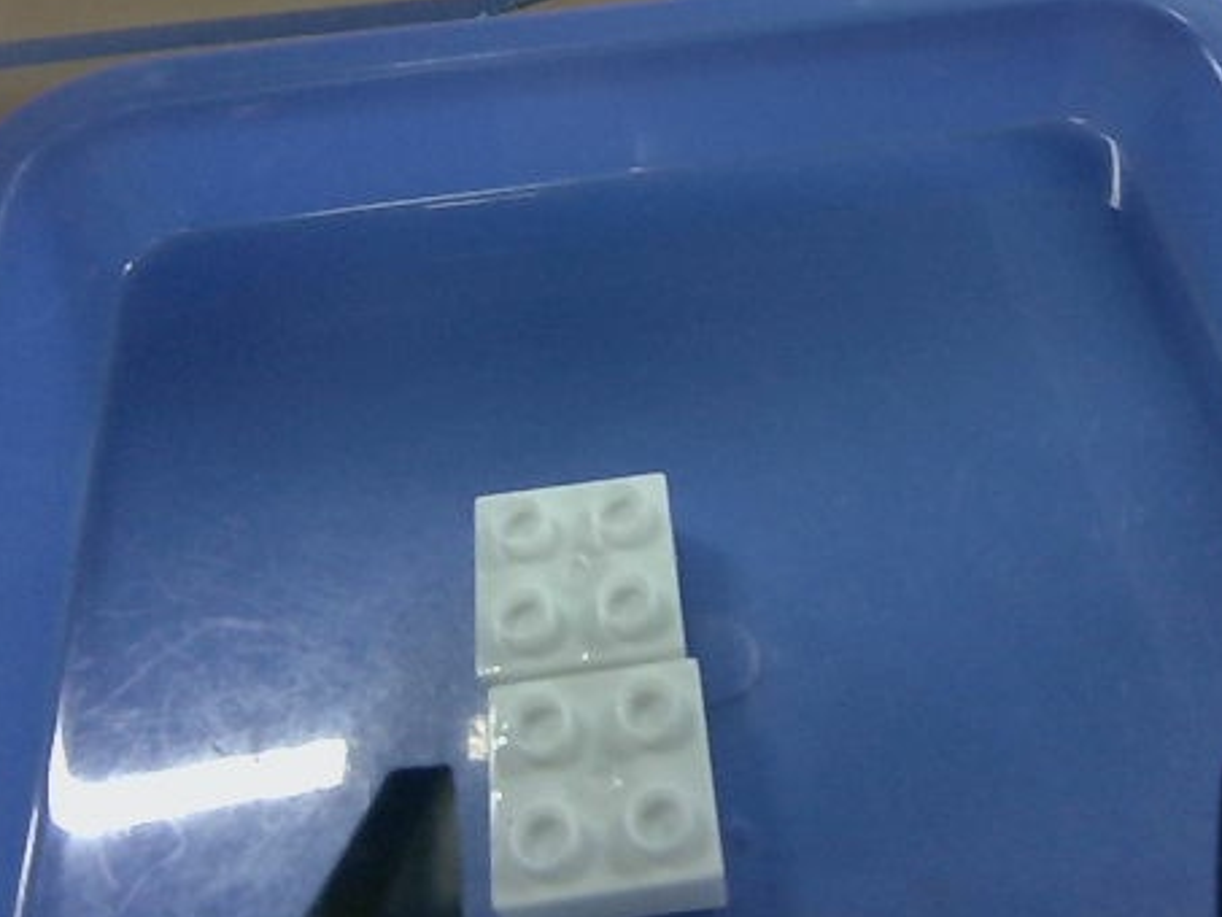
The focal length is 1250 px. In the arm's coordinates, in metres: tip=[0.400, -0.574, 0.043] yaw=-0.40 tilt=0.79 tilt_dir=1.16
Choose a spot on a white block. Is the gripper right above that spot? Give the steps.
White block: pixel (605, 837)
Where the gripper would land: (816, 884)
Offset right in the picture ~ -0.031 m
Offset up in the picture ~ 0.002 m
Picture right, in the arm's axes = (cos(yaw), sin(yaw)) = (cos(-0.40), sin(-0.40)) = (0.921, -0.389)
Picture up, in the arm's axes = (-sin(yaw), cos(yaw)) = (0.389, 0.921)
Move = offset right * picture right + offset up * picture up = -0.031 * (0.921, -0.389) + 0.002 * (0.389, 0.921) = (-0.028, 0.014) m
New position = tip + move = (0.400, -0.574) + (-0.028, 0.014) = (0.372, -0.560) m
Distance to move = sqrt((-0.028)**2 + 0.014**2) = 0.031 m
Lined up (within 0.02 m)? 0.031 >= 0.02, so no
